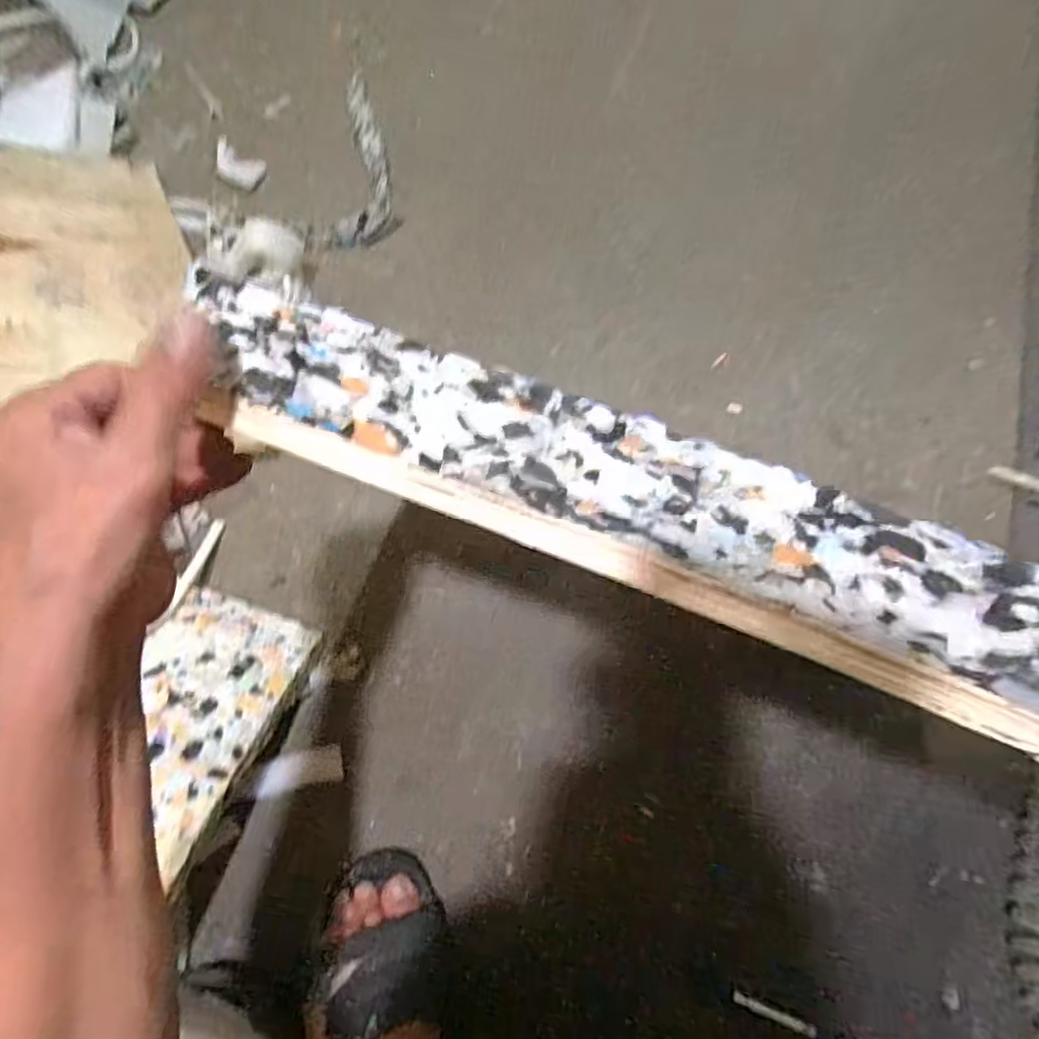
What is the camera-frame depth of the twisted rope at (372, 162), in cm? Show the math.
Edges: (359, 67), (340, 248)
Actual span parallel to the image plane ≈ 24.8 cm
Span in the image = √((359 − 340)² + (248 − 67)²) = 182 px
Focal length ≈ 650 px
Distance = focal length × actual span / span in the image = 650 × 24.8 / 182 = 88.6 cm
